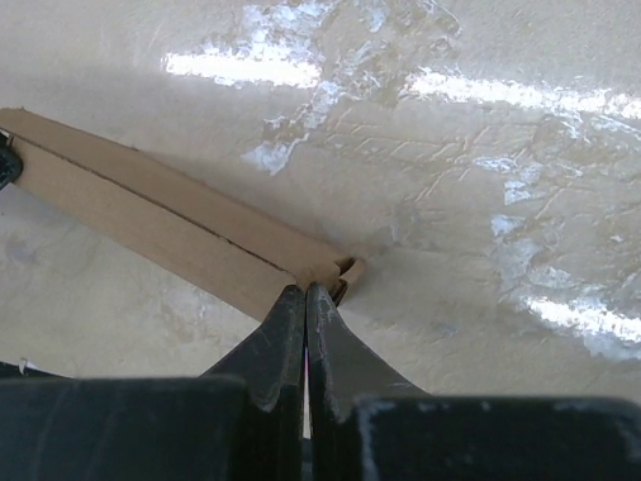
(1) camera distance: pixel (532,467) less than pixel (217,352)?
Solution: Yes.
(2) Say which is more distant from the camera: pixel (480,98) or pixel (62,9).
Solution: Pixel (62,9) is the more distant one.
(3) How much distance separates the camera from pixel (437,3) (millimetres)?
Solution: About 214 mm.
